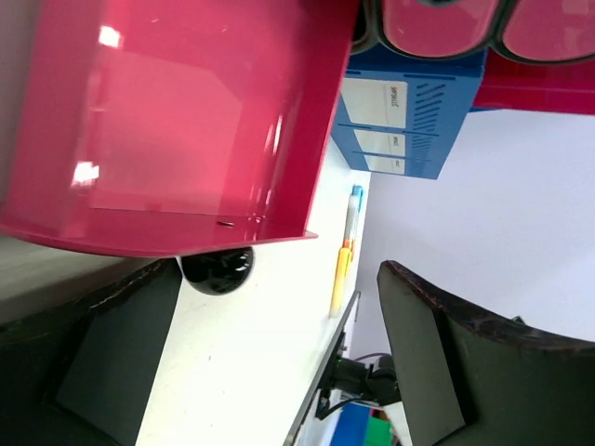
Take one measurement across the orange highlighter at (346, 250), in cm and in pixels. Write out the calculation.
Real size ≈ 22.4 cm
Opposite edges: (333, 317), (359, 186)
Apparent size = √((359 − 333)² + (317 − 186)²) = 134 px
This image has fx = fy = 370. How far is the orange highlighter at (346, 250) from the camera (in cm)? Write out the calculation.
Distance = focal length × real size ÷ apparent size = 370 × 22.4 ÷ 134 = 61.9 cm
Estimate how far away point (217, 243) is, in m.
0.119
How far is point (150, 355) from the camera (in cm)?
12.2
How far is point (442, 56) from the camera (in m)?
0.208
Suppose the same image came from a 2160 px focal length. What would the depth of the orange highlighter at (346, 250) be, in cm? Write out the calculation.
Distance = focal length × real size ÷ apparent size = 2160 × 22.4 ÷ 134 = 361.1 cm
